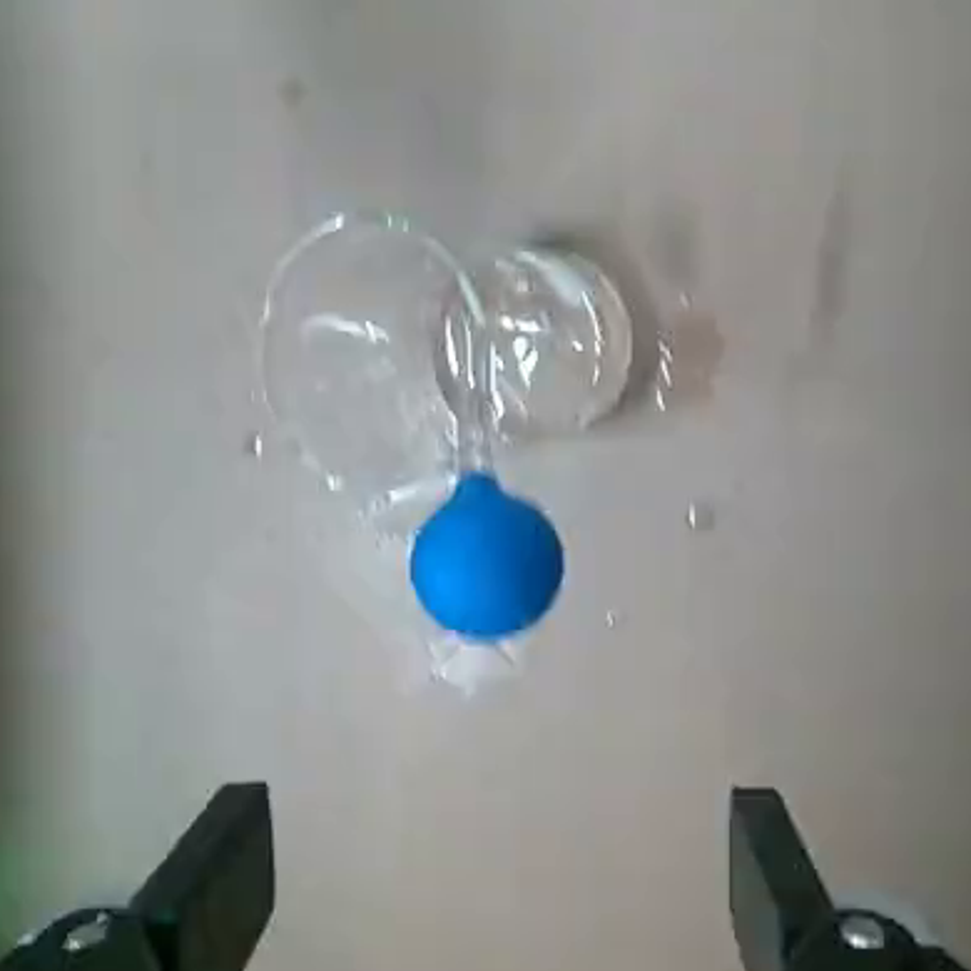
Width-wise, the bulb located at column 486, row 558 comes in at 33 millimetres.
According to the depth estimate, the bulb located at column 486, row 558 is 205 millimetres from the camera.
